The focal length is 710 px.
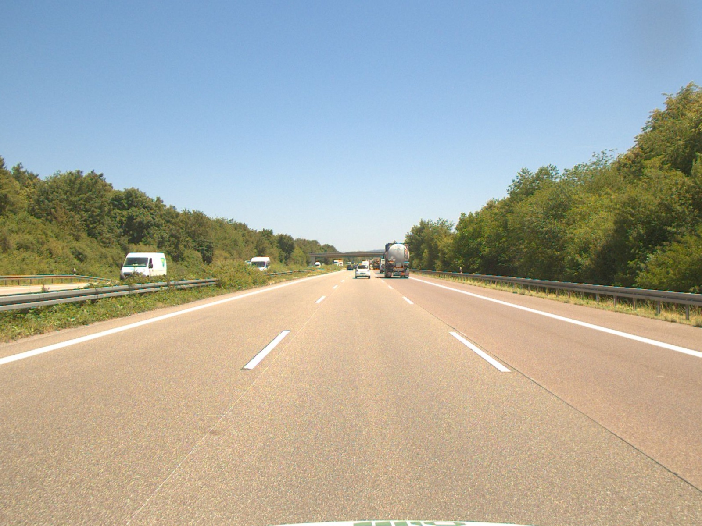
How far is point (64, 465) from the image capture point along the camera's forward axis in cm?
539

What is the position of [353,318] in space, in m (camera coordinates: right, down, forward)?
(0.09, 1.49, 20.11)

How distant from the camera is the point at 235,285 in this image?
4135 cm

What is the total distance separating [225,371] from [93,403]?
8.12 ft

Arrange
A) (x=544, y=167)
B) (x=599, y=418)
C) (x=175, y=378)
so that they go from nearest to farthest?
(x=599, y=418), (x=175, y=378), (x=544, y=167)

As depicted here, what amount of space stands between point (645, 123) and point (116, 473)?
54276 millimetres

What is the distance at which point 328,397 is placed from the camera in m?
8.13

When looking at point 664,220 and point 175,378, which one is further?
point 664,220

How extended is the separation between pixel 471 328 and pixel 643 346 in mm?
4431

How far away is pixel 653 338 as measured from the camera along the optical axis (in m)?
14.8

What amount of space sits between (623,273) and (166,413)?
32.9 metres

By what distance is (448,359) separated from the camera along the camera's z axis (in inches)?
447

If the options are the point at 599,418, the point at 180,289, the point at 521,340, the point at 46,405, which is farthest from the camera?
the point at 180,289

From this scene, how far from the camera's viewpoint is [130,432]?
21.3ft

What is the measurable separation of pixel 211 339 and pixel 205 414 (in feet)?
24.1

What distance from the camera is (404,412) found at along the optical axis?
23.8 ft

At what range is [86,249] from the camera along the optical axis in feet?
260

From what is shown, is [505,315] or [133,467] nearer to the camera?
[133,467]

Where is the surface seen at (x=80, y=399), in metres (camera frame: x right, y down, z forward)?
(-3.04, 1.46, 8.07)

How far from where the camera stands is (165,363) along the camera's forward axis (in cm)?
1093

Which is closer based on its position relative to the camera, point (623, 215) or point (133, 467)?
point (133, 467)

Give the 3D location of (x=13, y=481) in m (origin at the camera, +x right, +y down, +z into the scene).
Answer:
(-2.34, 1.45, 5.01)

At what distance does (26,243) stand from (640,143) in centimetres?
5504
